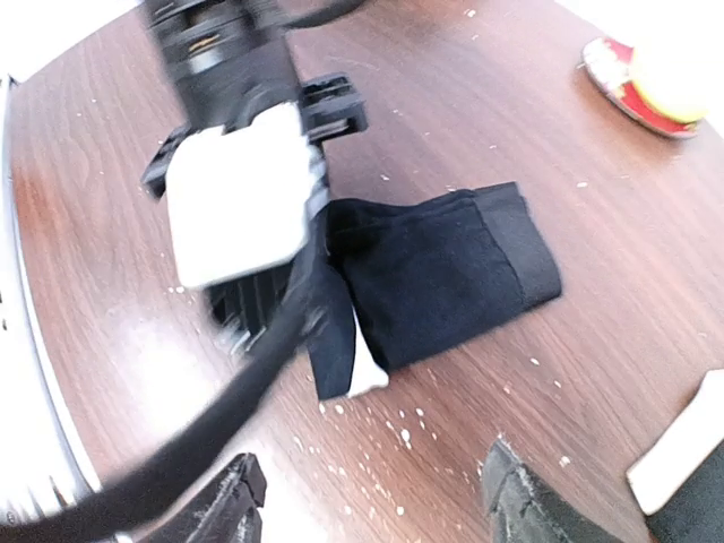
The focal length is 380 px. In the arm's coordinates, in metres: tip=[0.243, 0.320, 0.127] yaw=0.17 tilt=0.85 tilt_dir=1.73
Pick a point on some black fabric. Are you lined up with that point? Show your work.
Black fabric: at (441, 270)
Going straight down, the gripper lands at: (371, 455)
Gap right in the image: about 0.045 m
Gap up in the image: about 0.109 m
Image right, in the arm's axes = (cos(yaw), sin(yaw)) = (cos(0.17), sin(0.17)) = (0.986, 0.169)
Image up, in the arm's axes = (-sin(yaw), cos(yaw)) = (-0.169, 0.986)
Move = gap right * image right + gap up * image up = 0.045 * (0.986, 0.169) + 0.109 * (-0.169, 0.986) = (0.026, 0.115) m
Target = tip + move = (0.243, 0.320) + (0.026, 0.115) = (0.269, 0.435) m
Length of the move = sqrt(0.026^2 + 0.115^2) = 0.118 m
Lined up (within 0.02 m)? 0.118 >= 0.02, so no
